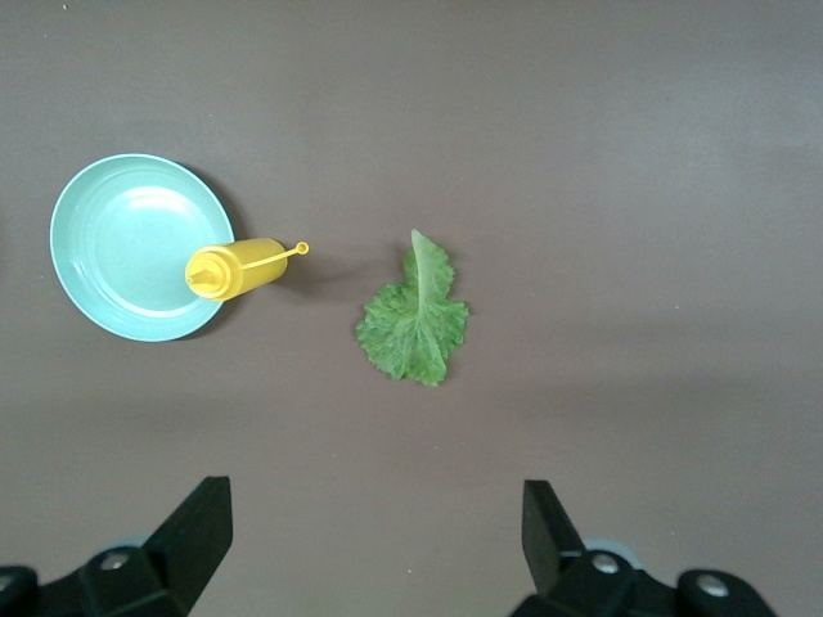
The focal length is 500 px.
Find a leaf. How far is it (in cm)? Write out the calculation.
Pixel: (409, 330)
Edges: (385, 372), (451, 267)
Size in pixels = √((451 - 385)² + (372 - 267)²) = 124 px
True size ≈ 14.0 cm
Distance = focal length · true size / size in pixels = 500 · 14.0 / 124 = 56.5 cm
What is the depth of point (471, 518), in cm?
60.8
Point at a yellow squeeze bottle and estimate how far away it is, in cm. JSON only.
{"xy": [224, 270], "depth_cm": 40.0}
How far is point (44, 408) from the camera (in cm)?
58.9
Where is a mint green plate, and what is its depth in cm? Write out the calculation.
Pixel: (135, 215)
Edges: (122, 336), (156, 156)
Size in pixels = √((156 - 122)² + (336 - 156)²) = 183 px
True size ≈ 19.8 cm
Distance = focal length · true size / size in pixels = 500 · 19.8 / 183 = 54.1 cm
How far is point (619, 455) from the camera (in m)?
0.588
